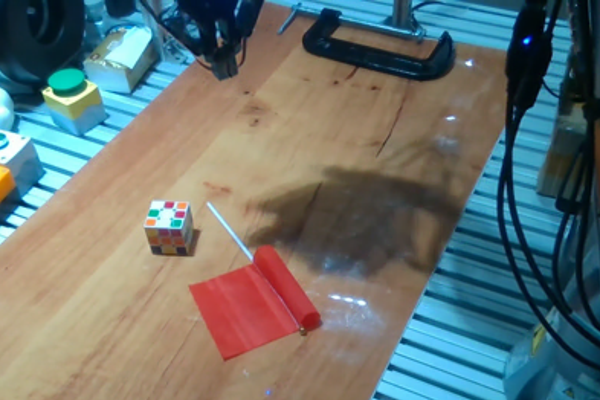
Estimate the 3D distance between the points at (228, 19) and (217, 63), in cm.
5.7
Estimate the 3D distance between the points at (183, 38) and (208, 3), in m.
0.05
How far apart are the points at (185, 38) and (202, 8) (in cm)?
4.0
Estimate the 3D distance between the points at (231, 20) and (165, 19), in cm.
7.6
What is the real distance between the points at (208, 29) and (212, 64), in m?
0.05
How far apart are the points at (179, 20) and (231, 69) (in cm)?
9.6
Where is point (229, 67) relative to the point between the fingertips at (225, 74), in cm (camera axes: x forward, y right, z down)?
-0.5, 0.6, -0.6
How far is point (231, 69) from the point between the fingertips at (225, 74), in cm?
1.2
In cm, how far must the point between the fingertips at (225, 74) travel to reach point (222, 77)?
1.5
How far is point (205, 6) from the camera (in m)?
0.78
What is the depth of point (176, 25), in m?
0.79
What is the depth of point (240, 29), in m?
0.84
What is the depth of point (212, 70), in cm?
85.5
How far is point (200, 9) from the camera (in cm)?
79.1
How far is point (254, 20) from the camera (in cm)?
83.2
